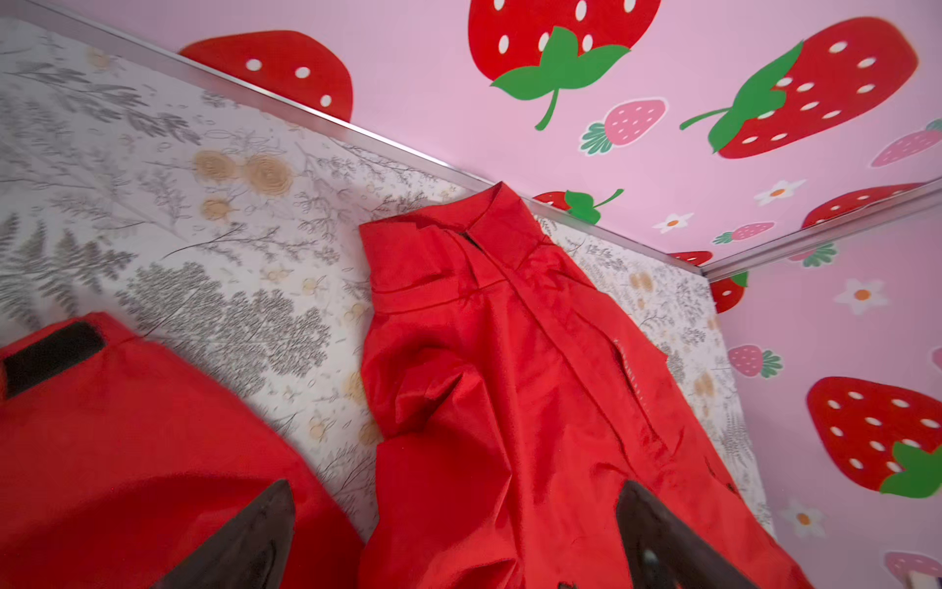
quick one: does the jacket located at (509,382) move right or left to get to the metal rail located at (357,135)?
left

To place the jacket located at (509,382) at the metal rail located at (357,135), would a person move it down or up in the picture?
up

